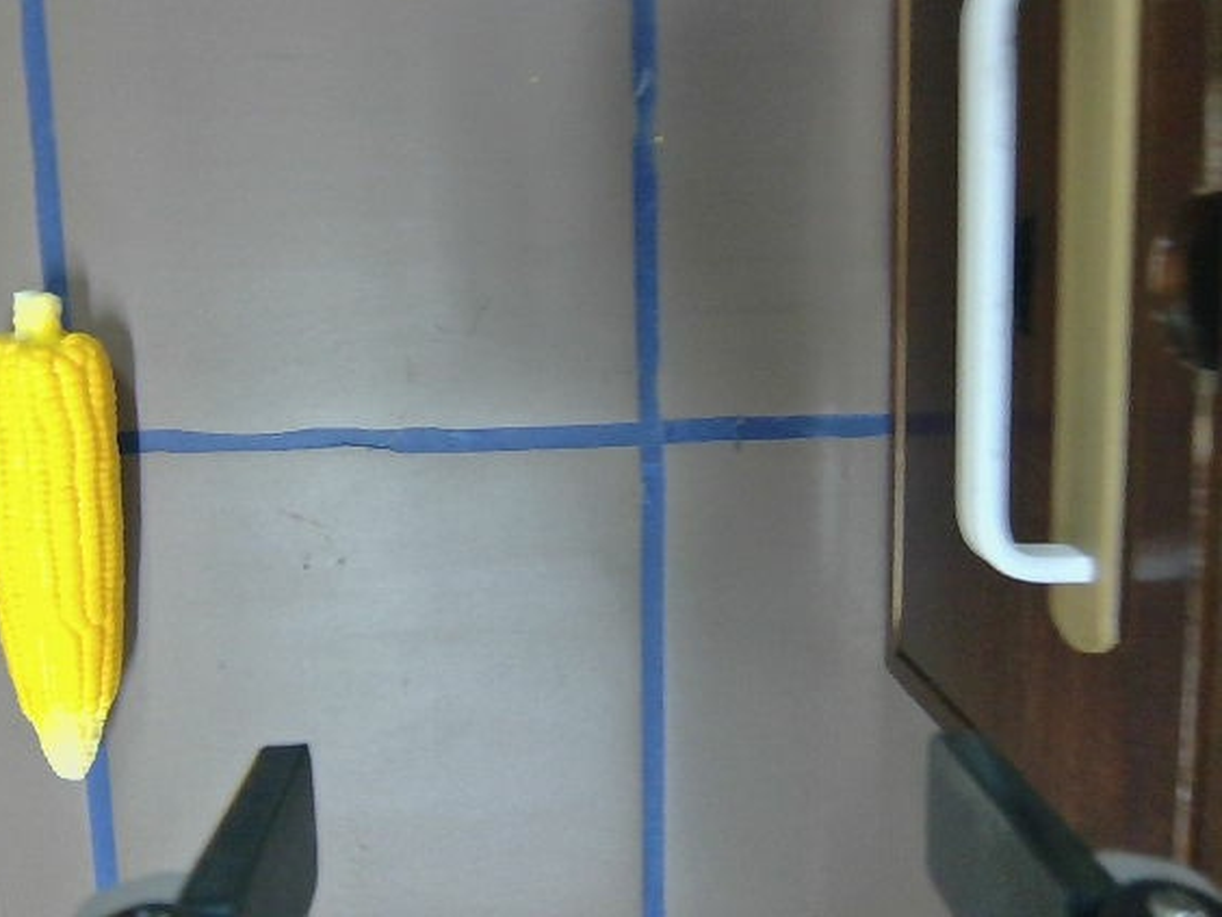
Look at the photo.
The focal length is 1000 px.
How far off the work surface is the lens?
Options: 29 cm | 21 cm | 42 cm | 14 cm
42 cm

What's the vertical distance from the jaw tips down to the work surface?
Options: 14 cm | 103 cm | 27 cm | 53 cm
27 cm

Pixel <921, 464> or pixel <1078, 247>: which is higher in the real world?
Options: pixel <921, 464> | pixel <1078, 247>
pixel <1078, 247>

